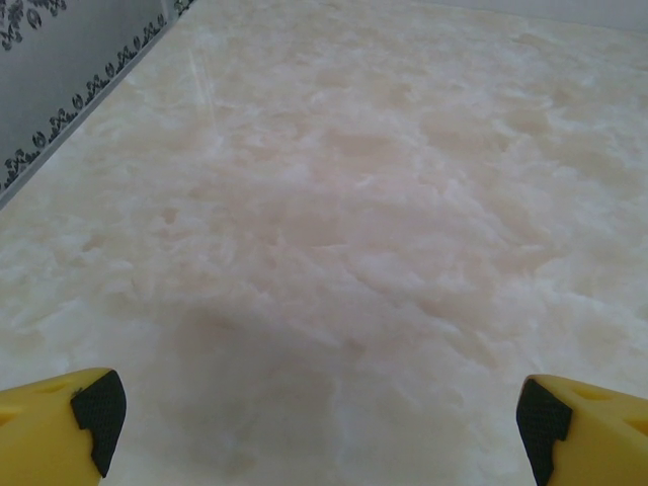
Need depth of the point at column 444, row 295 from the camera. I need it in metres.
About 0.233 m
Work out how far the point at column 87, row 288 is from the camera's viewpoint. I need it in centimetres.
About 22.8 cm
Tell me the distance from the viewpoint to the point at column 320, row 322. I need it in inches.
About 8.7 in
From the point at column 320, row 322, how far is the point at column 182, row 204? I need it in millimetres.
About 125 mm
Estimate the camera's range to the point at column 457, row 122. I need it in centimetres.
About 32.8 cm
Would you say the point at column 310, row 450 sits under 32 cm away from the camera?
Yes
